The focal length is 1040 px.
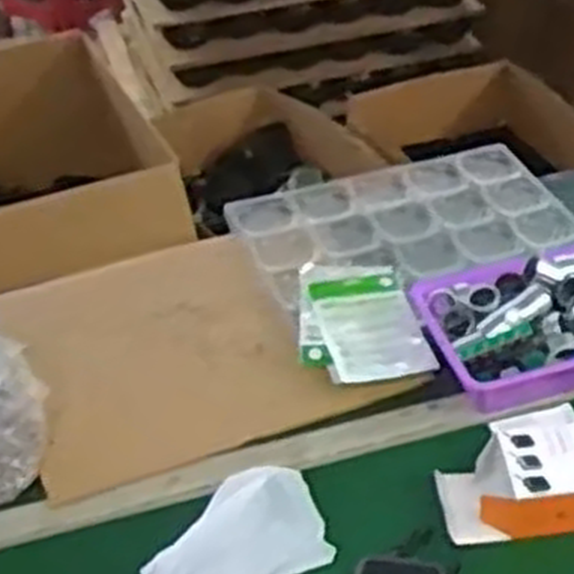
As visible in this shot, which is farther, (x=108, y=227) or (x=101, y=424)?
(x=108, y=227)

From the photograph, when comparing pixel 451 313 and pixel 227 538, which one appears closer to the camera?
pixel 227 538

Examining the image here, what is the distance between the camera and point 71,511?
1.139 metres

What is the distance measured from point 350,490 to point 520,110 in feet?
5.474

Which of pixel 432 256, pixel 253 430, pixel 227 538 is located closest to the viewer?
pixel 227 538

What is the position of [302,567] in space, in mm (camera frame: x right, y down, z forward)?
(14, 278, 1016)

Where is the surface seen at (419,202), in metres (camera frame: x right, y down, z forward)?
(0.193, -0.120, 1.523)

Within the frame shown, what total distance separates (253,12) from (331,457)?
1.864m

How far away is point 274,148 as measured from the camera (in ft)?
8.286

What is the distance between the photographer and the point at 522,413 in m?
1.191

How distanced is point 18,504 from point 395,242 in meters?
0.612

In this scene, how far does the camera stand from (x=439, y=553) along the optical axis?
103.3 cm

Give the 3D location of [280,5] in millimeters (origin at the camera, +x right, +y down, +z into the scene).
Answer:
(-10, -719, 2852)

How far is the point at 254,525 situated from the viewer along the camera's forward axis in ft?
3.340

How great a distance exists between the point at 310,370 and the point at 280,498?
0.251m

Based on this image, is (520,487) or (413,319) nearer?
(520,487)

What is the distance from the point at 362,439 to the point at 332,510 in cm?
14.6

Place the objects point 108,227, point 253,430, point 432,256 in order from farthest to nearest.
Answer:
point 108,227 > point 432,256 > point 253,430

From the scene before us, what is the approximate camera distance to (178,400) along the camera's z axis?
1.260 meters

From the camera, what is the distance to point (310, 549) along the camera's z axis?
102.4cm

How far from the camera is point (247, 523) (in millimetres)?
1021

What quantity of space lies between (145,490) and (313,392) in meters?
0.234

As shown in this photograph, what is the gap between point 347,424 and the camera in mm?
1222
